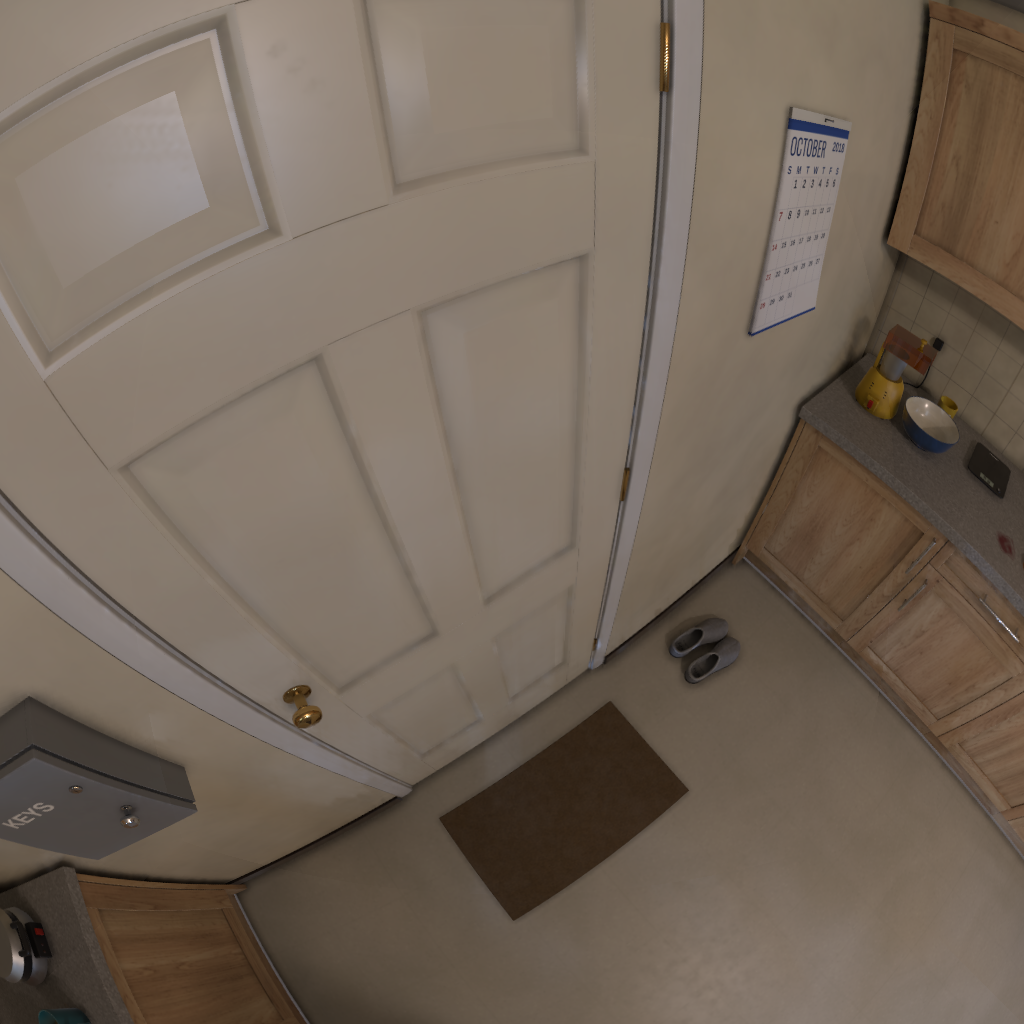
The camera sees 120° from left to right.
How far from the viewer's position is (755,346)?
884 millimetres

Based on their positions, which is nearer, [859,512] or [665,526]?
[665,526]

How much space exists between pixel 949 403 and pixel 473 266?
1.73 metres

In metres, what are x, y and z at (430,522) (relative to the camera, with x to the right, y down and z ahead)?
(-0.113, 0.015, 0.669)

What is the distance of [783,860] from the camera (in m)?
1.21

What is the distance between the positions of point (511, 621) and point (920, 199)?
1.57m

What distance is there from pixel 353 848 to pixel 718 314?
188.1cm

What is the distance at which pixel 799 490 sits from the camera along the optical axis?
58.58 inches

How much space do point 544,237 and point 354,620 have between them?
59.4 centimetres

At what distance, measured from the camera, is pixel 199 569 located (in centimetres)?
47.3

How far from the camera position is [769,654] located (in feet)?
5.63

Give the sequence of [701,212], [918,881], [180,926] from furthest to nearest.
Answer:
1. [918,881]
2. [180,926]
3. [701,212]

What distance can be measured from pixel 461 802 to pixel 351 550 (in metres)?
1.29

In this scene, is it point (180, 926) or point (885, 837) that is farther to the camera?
point (885, 837)

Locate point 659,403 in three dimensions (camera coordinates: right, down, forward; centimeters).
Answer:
(25.3, -18.6, 79.7)

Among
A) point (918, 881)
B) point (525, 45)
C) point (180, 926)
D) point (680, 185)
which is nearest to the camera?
point (525, 45)

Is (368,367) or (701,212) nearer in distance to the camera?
(368,367)

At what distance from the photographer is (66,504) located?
321mm

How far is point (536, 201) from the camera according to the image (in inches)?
16.98

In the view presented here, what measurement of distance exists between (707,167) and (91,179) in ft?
2.19

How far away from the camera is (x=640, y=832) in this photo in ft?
4.47

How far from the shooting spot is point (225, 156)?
9.94 inches

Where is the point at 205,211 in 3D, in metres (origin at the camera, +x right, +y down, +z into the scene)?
(-0.233, -0.228, 0.269)
